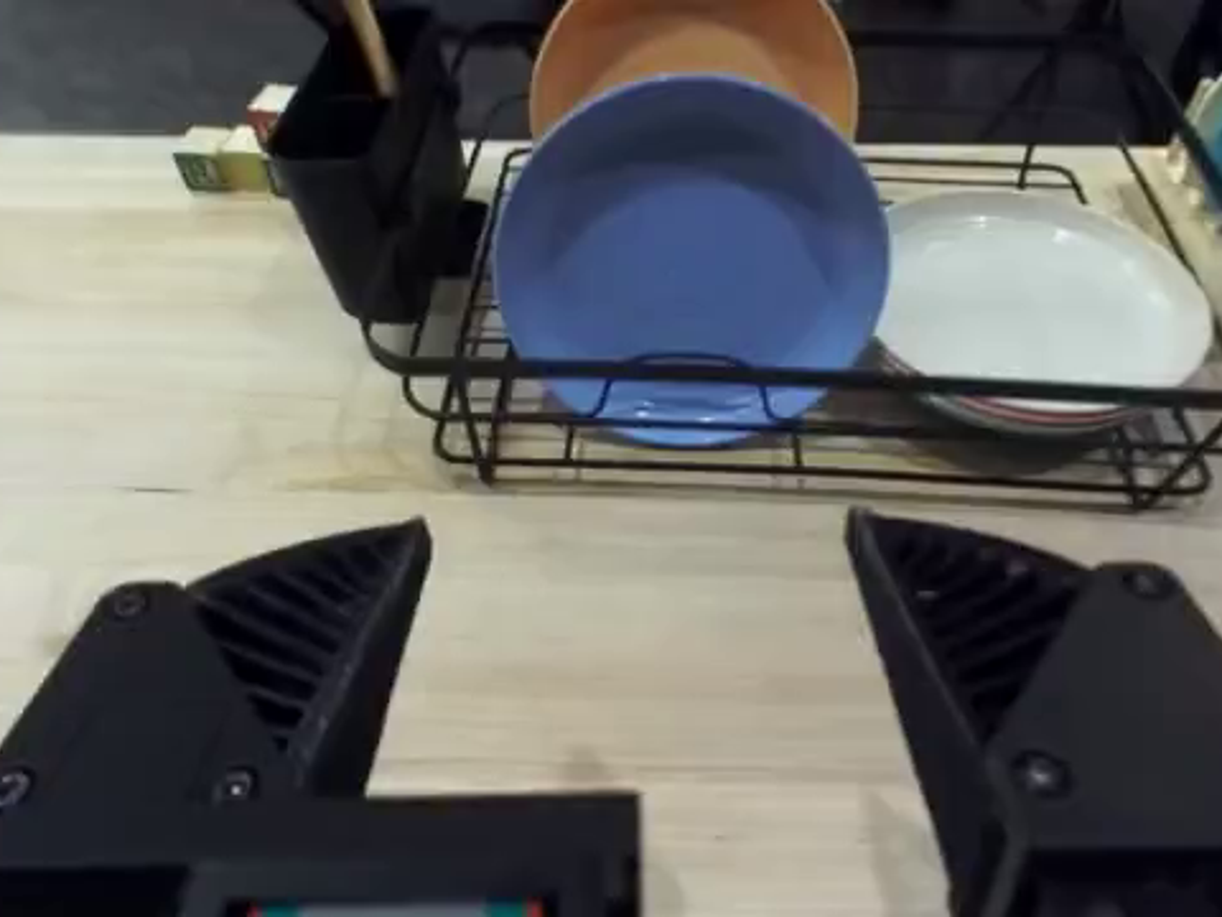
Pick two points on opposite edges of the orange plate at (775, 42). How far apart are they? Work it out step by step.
Real span ≈ 16.8 cm
Opposite edges: (535, 68), (854, 68)
Apparent span = 854 − 535 = 319 px
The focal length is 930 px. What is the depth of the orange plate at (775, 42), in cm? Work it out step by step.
Depth = focal length × real span / apparent span = 930 × 16.8 / 319 = 49.0 cm
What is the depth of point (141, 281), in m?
0.556
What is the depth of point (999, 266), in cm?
51.2
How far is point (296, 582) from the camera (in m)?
0.159
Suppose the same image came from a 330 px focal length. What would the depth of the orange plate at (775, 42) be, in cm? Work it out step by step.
Depth = focal length × real span / apparent span = 330 × 16.8 / 319 = 17.4 cm
